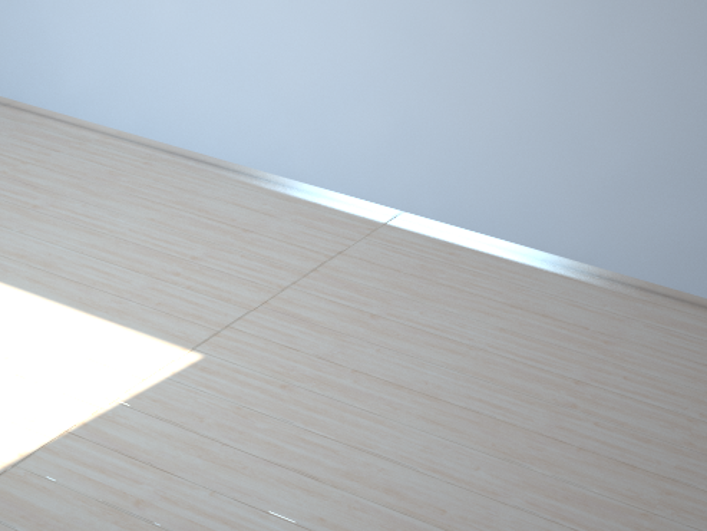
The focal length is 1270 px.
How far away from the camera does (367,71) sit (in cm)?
603

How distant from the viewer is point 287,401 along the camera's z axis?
431cm

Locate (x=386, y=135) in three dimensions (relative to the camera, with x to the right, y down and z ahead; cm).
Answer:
(16, -62, 608)

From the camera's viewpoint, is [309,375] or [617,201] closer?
[309,375]

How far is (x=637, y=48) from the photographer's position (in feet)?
18.0

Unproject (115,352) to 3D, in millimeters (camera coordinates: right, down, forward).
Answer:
(-835, 304, 4443)

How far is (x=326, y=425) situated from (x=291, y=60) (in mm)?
2510

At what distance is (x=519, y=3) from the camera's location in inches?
222

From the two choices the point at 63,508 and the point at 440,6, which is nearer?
the point at 63,508

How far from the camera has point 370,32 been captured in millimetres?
5965

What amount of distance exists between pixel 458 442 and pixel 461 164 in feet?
6.71

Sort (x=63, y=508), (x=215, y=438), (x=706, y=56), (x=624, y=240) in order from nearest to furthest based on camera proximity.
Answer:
(x=63, y=508) → (x=215, y=438) → (x=706, y=56) → (x=624, y=240)

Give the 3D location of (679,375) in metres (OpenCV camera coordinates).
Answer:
(1.25, 0.42, 4.98)

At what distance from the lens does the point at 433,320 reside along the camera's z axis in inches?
201

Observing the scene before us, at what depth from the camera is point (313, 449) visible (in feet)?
13.2

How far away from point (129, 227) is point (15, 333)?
1188 millimetres

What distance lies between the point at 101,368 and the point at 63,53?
291cm

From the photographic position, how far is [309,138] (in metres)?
6.26

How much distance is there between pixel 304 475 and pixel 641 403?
1446 mm

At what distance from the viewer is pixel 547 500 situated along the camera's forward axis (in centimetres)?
398

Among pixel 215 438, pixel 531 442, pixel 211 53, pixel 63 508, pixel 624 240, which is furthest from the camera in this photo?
pixel 211 53

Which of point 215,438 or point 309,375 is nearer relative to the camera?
point 215,438

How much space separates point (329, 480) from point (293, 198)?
2.54m
